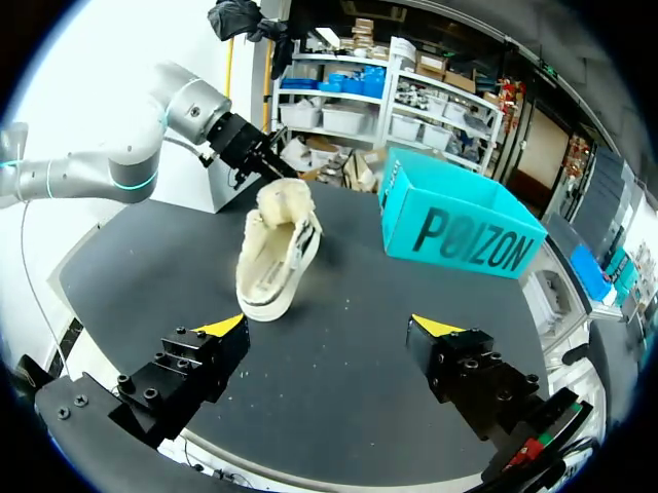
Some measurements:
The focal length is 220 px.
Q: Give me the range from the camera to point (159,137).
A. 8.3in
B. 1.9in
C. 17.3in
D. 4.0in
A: A
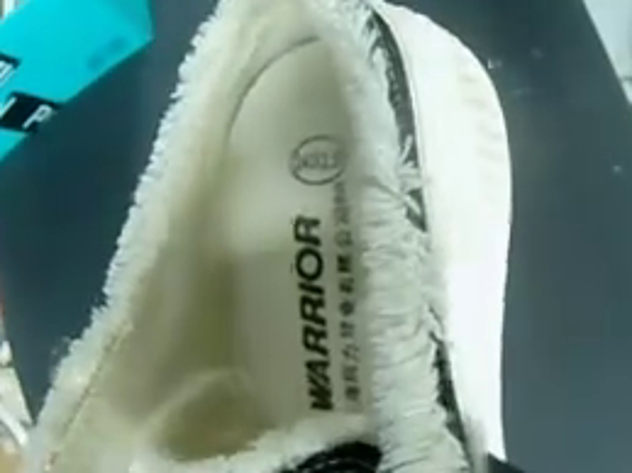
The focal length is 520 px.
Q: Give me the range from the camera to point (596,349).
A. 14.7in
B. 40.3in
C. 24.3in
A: A
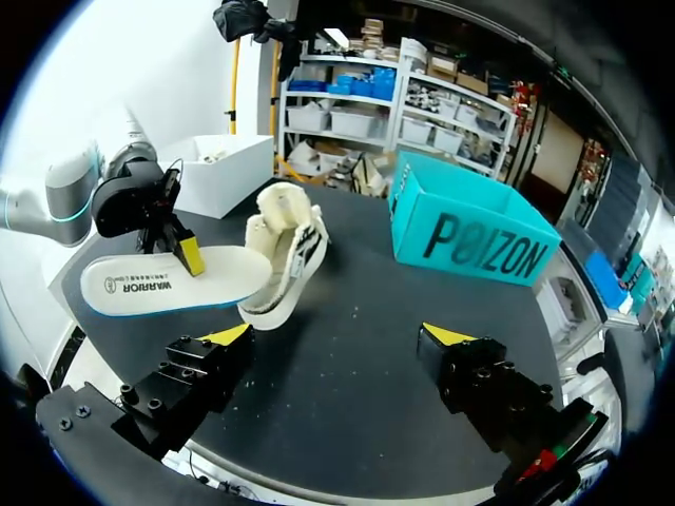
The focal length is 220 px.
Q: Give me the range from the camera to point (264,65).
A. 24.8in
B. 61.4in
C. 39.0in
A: B
